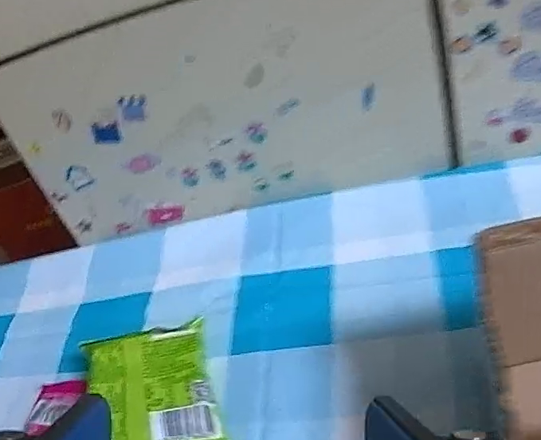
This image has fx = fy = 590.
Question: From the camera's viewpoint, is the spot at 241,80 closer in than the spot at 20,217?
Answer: yep

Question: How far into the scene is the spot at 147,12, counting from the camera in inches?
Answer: 11.5

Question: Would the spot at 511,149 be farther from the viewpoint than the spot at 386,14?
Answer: yep

